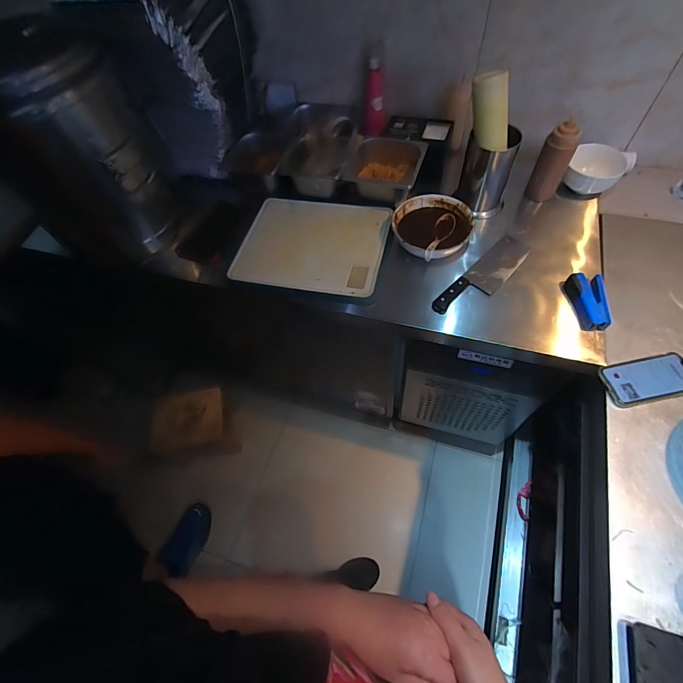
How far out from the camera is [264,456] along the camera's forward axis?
145.0cm

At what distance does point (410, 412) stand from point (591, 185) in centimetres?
78.1

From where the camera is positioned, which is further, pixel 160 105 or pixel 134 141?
pixel 160 105

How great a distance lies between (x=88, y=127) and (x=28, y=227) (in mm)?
579

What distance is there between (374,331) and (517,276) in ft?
2.270

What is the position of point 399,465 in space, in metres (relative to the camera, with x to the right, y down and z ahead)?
(0.220, 0.471, 1.374)

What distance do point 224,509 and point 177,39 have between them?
140.4 cm

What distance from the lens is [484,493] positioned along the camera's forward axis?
4.200 feet

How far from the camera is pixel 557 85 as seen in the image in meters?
0.859

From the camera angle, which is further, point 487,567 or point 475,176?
point 487,567

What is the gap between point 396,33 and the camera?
872 mm

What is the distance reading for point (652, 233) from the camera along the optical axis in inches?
32.29

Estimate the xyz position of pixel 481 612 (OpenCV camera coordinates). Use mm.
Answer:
(433, 835, 1113)

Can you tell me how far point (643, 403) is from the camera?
621mm

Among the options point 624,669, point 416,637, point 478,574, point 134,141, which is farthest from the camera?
point 478,574

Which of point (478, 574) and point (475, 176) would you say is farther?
point (478, 574)

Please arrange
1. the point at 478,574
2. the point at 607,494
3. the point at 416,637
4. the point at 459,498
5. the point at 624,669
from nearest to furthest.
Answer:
the point at 416,637 → the point at 624,669 → the point at 607,494 → the point at 478,574 → the point at 459,498

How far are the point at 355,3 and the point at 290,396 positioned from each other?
1.250m

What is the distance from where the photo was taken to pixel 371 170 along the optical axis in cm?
94.8

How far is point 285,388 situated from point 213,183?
82.3 centimetres

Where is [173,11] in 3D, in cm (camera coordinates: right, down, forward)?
(-33.5, -65.6, 71.8)

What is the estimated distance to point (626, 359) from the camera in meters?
0.667

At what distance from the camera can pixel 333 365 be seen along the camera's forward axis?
1.488m
